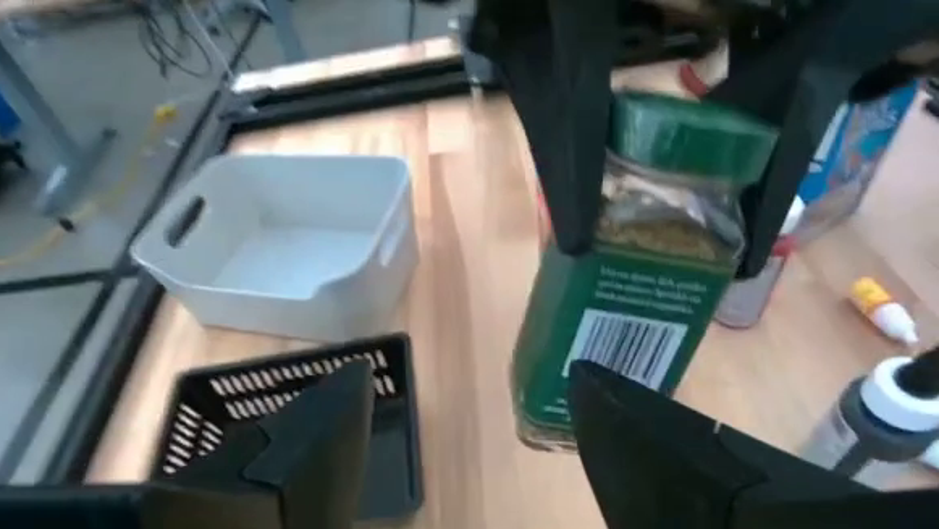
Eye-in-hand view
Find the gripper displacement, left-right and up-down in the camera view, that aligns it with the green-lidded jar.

right by 4.2 cm, then up by 0.8 cm

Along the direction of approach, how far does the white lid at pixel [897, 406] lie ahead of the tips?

around 8.7 cm

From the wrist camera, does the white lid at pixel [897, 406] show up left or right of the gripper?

right

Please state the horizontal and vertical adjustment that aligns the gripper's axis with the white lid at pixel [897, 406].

right by 18.1 cm, then down by 5.9 cm

